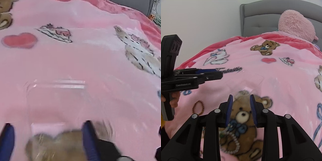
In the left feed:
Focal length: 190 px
Q: how far away is the surface at (78, 118) from the camera in this shot
[millimeters] Answer in JSON.
A: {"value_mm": 293}
Q: From where this photo was taken, how far away is the surface at (145, 92)? [millimeters] Answer in JSON.
A: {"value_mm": 391}
Q: i need the depth for the surface at (82, 33)
[millimeters] Answer in JSON.
A: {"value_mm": 516}
Q: Which is closest to the camera between the surface at (129, 106) and the surface at (60, 130)? Answer in JSON.
A: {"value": "surface at (60, 130)"}
Q: Where along the depth axis is the surface at (93, 97), counting from the camera? [millimeters] Answer in JSON.
A: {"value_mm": 336}
